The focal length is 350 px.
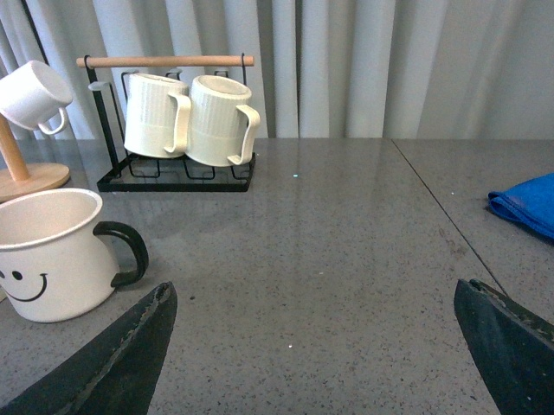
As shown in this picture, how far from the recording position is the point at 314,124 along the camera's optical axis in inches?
28.39

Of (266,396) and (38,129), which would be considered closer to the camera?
(266,396)

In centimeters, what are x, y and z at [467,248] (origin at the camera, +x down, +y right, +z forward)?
(4.2, 21.4, 38.5)

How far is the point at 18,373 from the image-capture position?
25.5cm

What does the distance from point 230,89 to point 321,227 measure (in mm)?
212

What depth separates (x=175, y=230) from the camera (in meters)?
0.42

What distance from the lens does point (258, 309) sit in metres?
0.31

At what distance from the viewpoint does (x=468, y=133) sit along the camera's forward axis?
747 millimetres

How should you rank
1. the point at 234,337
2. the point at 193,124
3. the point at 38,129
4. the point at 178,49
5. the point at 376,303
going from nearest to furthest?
the point at 234,337 → the point at 376,303 → the point at 193,124 → the point at 38,129 → the point at 178,49

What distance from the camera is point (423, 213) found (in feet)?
1.48

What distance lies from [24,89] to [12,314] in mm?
302

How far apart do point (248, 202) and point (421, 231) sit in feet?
0.75

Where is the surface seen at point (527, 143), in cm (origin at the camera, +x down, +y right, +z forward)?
(-13.6, 50.2, 68.4)

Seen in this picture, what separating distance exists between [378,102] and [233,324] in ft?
1.85

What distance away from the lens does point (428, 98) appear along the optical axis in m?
0.70

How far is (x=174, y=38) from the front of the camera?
0.63m

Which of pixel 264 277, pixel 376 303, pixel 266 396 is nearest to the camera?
pixel 266 396

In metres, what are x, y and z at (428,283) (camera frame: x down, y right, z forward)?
(0.070, 0.148, 0.336)

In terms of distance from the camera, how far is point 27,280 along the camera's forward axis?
264mm

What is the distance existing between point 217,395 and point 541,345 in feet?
0.72

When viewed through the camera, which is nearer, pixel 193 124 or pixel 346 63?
pixel 193 124

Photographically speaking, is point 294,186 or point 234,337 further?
point 294,186

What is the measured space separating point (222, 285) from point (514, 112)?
2.388 feet
